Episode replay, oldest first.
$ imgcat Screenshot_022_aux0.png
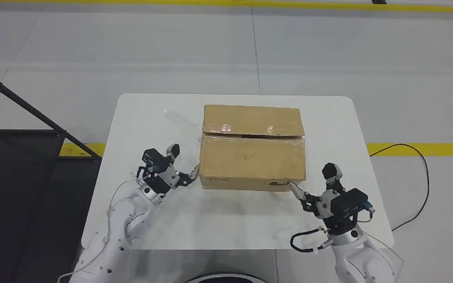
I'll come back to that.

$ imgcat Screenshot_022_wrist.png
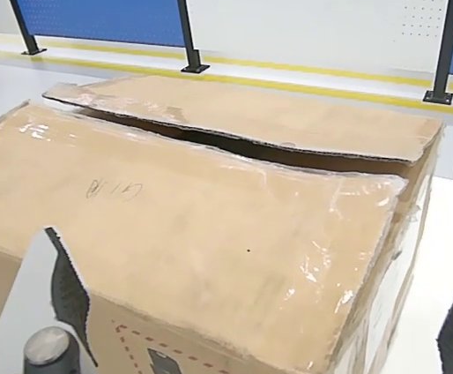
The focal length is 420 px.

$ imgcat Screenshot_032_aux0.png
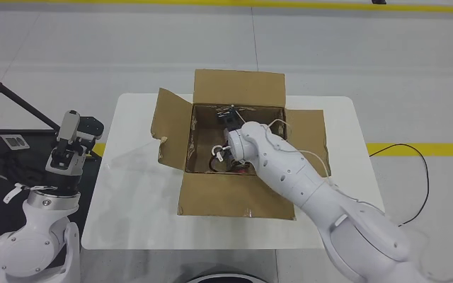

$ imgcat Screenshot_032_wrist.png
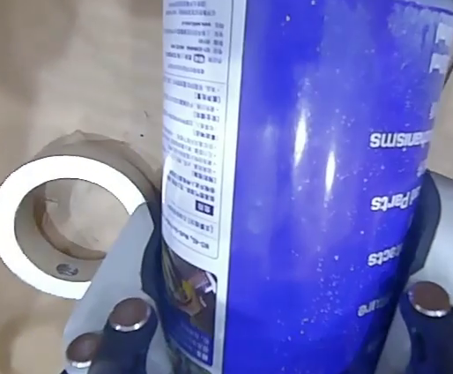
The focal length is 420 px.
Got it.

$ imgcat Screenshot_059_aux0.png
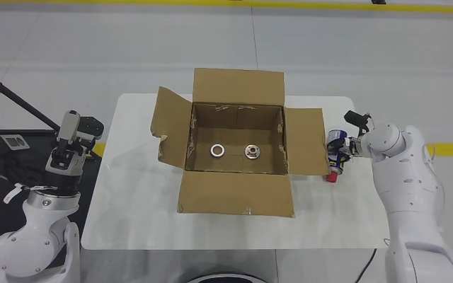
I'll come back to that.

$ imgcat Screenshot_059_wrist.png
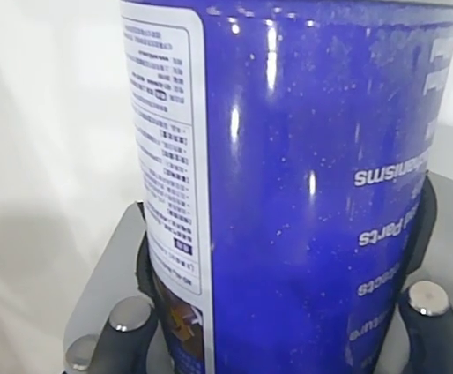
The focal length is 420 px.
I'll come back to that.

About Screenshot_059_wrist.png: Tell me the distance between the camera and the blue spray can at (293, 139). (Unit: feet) Roughly 0.2 feet from the viewpoint.
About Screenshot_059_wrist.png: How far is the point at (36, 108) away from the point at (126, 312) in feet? I'd say 0.3 feet.
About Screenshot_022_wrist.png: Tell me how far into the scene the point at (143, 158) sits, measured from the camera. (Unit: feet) Maybe 0.9 feet.
